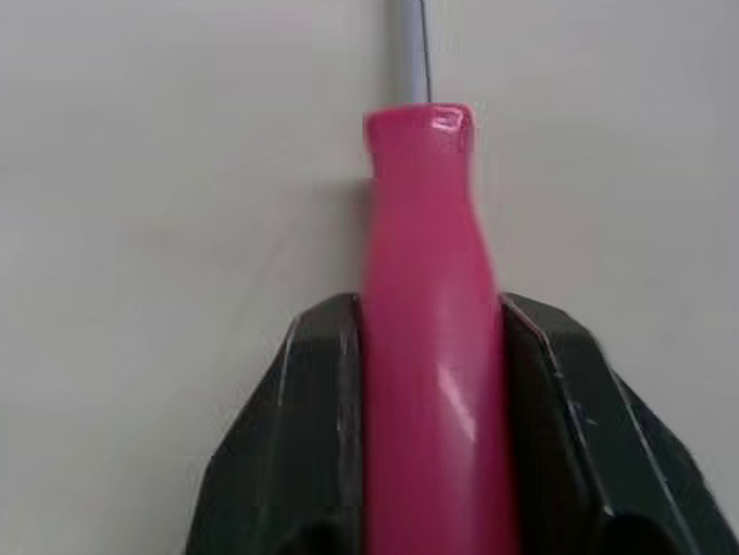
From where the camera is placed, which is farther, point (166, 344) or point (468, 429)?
point (166, 344)

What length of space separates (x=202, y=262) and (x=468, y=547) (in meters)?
0.069

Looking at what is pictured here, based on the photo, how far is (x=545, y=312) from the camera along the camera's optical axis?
0.275 ft

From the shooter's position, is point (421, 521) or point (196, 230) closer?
point (421, 521)

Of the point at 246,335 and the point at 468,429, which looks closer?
the point at 468,429

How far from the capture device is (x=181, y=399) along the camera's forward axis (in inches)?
3.97

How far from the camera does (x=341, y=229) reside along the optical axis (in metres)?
0.115

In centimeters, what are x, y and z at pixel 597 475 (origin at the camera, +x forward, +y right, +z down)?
(5.7, 2.1, 1.9)

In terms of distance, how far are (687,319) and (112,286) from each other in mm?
101

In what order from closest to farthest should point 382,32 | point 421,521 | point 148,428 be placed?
point 421,521 < point 148,428 < point 382,32

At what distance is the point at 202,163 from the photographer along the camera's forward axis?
12.3 cm

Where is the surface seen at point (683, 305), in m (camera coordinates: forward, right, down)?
(0.105, 0.055, 0.005)

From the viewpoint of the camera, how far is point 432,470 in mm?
71

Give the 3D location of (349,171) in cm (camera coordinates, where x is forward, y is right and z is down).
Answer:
(12.0, -0.4, -2.0)

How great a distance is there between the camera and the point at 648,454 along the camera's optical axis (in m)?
0.059

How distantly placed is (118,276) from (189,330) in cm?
1.7

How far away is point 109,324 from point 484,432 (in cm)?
6.8

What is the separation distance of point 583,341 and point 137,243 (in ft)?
0.265

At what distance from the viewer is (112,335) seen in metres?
0.107

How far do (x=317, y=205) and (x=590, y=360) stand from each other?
0.063 metres

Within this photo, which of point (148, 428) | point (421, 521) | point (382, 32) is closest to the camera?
point (421, 521)

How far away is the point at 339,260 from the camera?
112 millimetres

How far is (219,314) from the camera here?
10.8 centimetres
